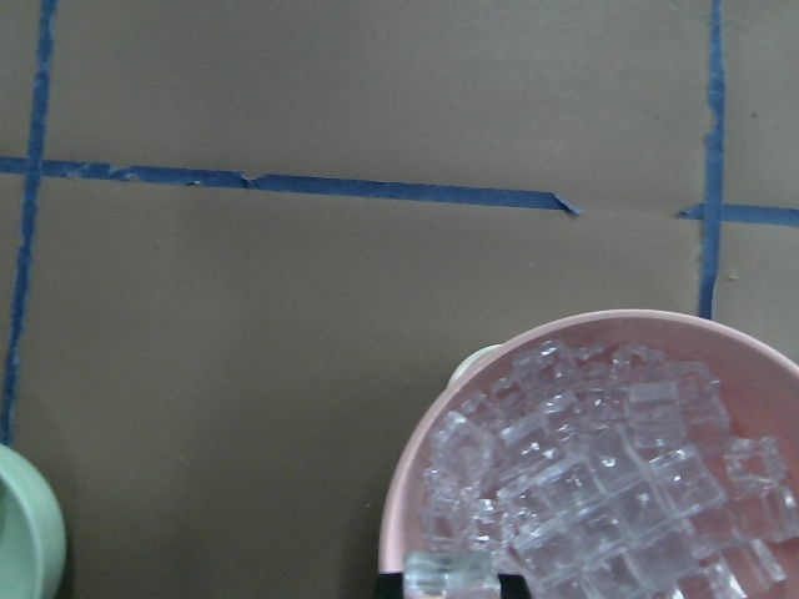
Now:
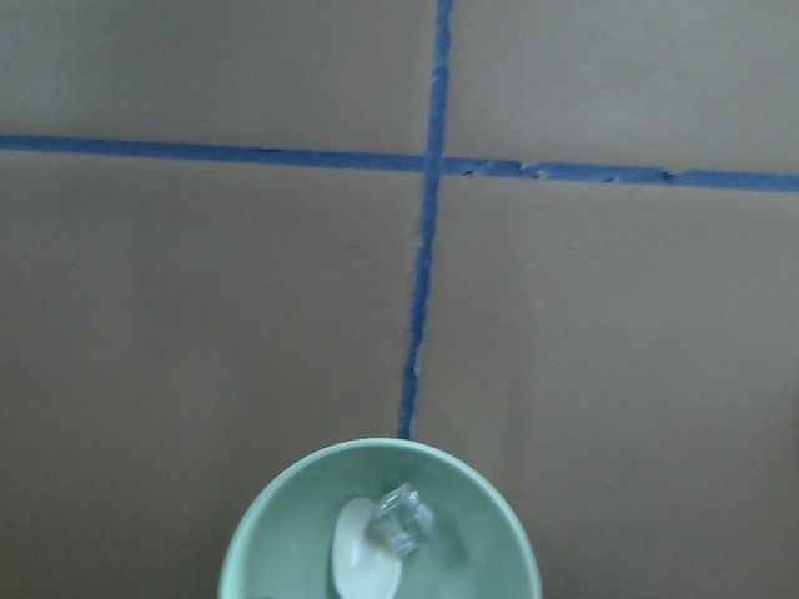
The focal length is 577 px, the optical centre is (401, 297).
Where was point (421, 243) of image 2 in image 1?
[21, 242]
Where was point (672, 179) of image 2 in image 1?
[248, 182]
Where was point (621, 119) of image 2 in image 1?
[204, 124]
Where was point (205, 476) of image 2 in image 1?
out of view
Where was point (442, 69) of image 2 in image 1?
[43, 74]
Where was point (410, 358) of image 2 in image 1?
[9, 349]
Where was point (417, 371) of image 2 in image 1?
[16, 361]
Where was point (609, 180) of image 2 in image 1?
[191, 183]
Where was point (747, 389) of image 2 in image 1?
[299, 374]
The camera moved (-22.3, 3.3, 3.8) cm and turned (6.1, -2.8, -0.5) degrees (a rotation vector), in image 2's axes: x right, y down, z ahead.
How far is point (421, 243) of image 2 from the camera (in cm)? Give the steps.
Same point in image 1: (21, 242)
Lens distortion: small
Corrected for the turn = (21, 242) rotated by (-6.1, 2.8, 0.5) degrees = (62, 301)
Disparity in x = 62 - 421 = -359 px
Pixels from centre = 62 - 401 = -339 px
Depth = (focal length * move right - pixels from centre * move ahead) / disparity = (577 * (-22.3) - (-339) * 3.8) / (-359) = (-12867.1 - (-1288.2)) / (-359) = -11578.9 / (-359) = 32.3 cm
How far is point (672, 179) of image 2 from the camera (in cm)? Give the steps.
Same point in image 1: (248, 182)
Lens distortion: small
Corrected for the turn = (248, 182) rotated by (-6.1, 2.8, 0.5) degrees = (281, 245)
Disparity in x = 281 - 672 = -391 px
Pixels from centre = 281 - 401 = -120 px
Depth = (focal length * move right - pixels from centre * move ahead) / disparity = (577 * (-22.3) - (-120) * 3.8) / (-391) = (-12867.1 - (-456)) / (-391) = -12411.1 / (-391) = 31.7 cm
